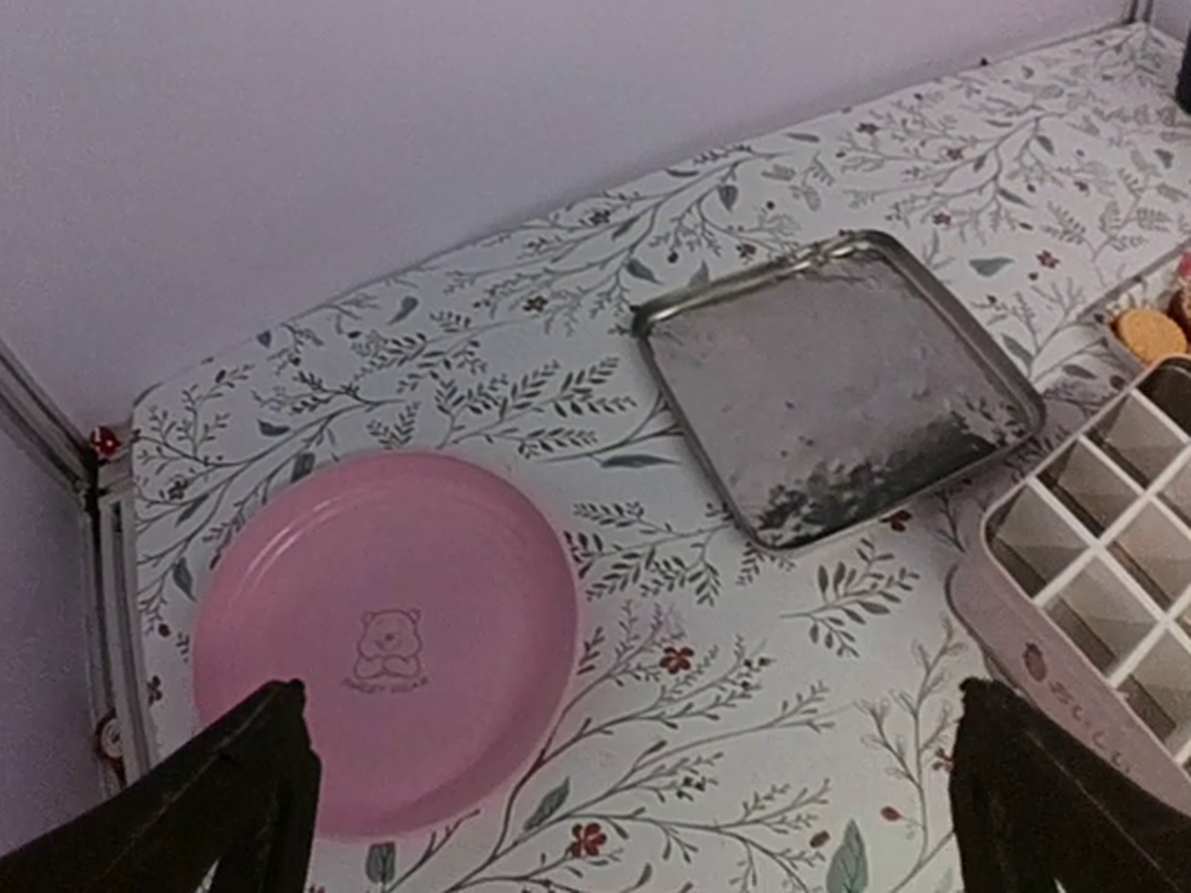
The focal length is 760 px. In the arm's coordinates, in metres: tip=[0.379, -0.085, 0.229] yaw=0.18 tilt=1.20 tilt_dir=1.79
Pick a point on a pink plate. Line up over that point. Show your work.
Pink plate: pixel (381, 640)
Going straight down, the gripper lands at: (690, 861)
Gap right in the image ~ -0.143 m
Gap up in the image ~ 0.100 m
Image right, in the arm's axes = (cos(yaw), sin(yaw)) = (cos(0.18), sin(0.18)) = (0.984, 0.179)
Image up, in the arm's axes = (-sin(yaw), cos(yaw)) = (-0.179, 0.984)
Move = gap right * image right + gap up * image up = -0.143 * (0.984, 0.179) + 0.100 * (-0.179, 0.984) = (-0.159, 0.073) m
Goal = tip + move = (0.379, -0.085) + (-0.159, 0.073) = (0.220, -0.012) m
Length of the move = sqrt((-0.159)**2 + 0.073**2) = 0.175 m
Lined up before the move (within 0.02 m)? 0.175 >= 0.02, so no
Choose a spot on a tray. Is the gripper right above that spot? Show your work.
Tray: pixel (838, 384)
Going straight down, the gripper lands at: (690, 861)
Gap right in the image ~ 0.091 m
Gap up in the image ~ 0.240 m
Image right, in the arm's axes = (cos(yaw), sin(yaw)) = (cos(0.18), sin(0.18)) = (0.984, 0.179)
Image up, in the arm's axes = (-sin(yaw), cos(yaw)) = (-0.179, 0.984)
Move = gap right * image right + gap up * image up = 0.091 * (0.984, 0.179) + 0.240 * (-0.179, 0.984) = (0.047, 0.252) m
Goal = tip + move = (0.379, -0.085) + (0.047, 0.252) = (0.426, 0.167) m
Length of the move = sqrt(0.047**2 + 0.252**2) = 0.256 m
Lined up (within 0.02 m)? 0.256 >= 0.02, so no
